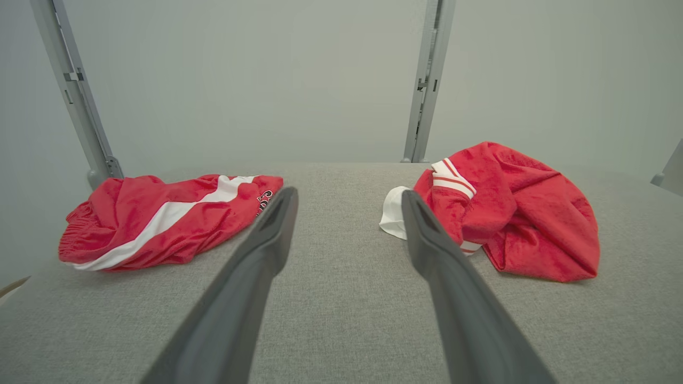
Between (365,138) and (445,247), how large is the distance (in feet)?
2.653

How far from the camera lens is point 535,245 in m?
0.279

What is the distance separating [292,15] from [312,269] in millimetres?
691

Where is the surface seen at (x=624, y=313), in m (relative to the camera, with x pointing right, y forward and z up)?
(0.279, 0.238, -0.128)

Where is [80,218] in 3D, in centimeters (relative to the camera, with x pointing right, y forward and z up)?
(-26.0, 25.0, -3.5)

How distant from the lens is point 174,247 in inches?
10.31

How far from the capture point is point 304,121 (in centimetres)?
82.6

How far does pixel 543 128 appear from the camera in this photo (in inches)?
33.95

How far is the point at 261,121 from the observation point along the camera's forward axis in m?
0.817

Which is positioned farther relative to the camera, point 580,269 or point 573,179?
point 573,179

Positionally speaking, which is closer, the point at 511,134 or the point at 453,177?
the point at 453,177

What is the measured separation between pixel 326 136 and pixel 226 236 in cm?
60.5

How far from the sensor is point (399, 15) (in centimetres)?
70.5

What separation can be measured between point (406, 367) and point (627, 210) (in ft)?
1.544

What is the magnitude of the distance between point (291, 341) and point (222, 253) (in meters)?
0.129

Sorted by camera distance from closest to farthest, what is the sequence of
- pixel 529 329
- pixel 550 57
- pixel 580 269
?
pixel 529 329 < pixel 580 269 < pixel 550 57

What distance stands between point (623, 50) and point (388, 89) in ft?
2.425

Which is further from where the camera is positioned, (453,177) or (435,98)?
(435,98)

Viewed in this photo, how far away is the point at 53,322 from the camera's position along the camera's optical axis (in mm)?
211

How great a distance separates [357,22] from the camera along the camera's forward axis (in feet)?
2.318

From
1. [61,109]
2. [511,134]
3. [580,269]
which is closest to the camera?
[580,269]

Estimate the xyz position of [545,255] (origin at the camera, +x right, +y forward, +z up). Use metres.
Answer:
(0.224, 0.278, -0.078)

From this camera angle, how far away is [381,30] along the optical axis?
720 mm
